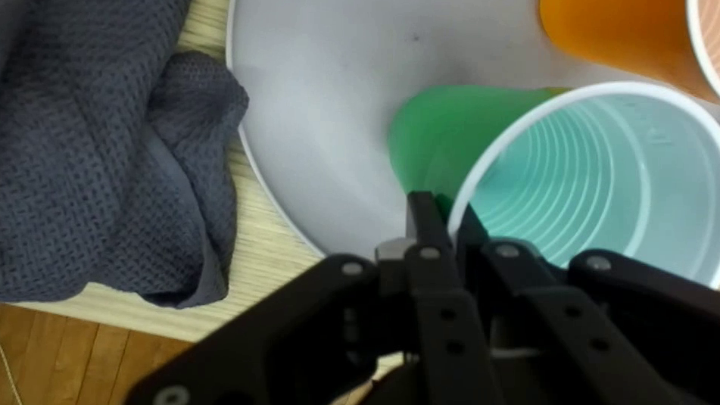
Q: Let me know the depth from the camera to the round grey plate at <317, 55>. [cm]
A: about 26.2 centimeters
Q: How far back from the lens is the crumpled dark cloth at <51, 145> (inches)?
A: about 8.6 inches
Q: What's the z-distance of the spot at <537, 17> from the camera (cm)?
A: about 27.4 centimeters
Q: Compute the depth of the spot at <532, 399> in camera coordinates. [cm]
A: about 8.9 centimeters
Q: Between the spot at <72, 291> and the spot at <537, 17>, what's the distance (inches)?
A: about 10.1 inches
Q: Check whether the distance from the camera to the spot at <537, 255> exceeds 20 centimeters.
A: no
